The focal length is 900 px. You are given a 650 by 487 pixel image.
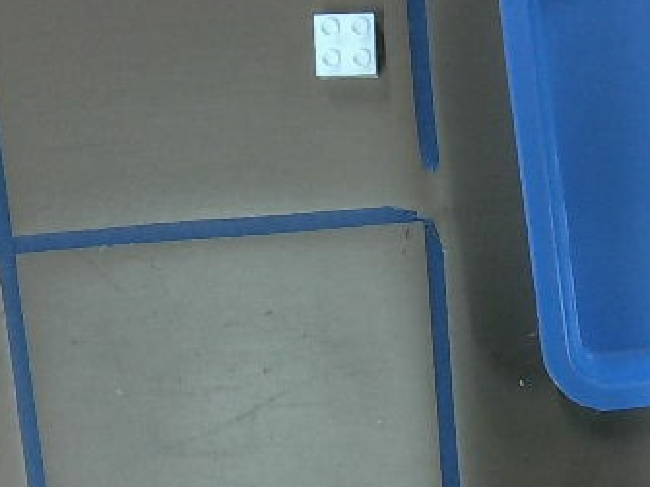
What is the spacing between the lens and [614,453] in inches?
19.94

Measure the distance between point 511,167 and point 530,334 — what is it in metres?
0.10

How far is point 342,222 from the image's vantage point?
51.0 centimetres

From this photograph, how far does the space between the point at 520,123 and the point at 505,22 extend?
2.05 inches

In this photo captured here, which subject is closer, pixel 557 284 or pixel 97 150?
pixel 557 284

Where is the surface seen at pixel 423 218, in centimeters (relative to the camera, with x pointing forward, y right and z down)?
(50.5, 5.6, -1.4)

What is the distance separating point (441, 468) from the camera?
1.700 feet

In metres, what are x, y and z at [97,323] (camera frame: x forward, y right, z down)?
(0.531, -0.128, 0.046)

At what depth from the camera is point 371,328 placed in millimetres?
514

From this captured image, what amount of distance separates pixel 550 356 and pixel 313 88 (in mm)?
196

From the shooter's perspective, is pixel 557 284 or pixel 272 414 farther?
pixel 272 414

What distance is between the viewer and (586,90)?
0.49 meters

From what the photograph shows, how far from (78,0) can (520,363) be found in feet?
1.04

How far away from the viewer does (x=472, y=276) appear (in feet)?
1.66

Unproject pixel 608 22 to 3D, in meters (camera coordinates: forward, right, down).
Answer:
(0.482, 0.154, -0.121)

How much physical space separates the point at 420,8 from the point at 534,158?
10.6cm

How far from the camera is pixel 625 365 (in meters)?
0.49

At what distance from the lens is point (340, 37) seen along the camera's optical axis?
0.49 m

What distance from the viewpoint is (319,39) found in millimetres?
493

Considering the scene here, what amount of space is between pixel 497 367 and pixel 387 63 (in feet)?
0.60
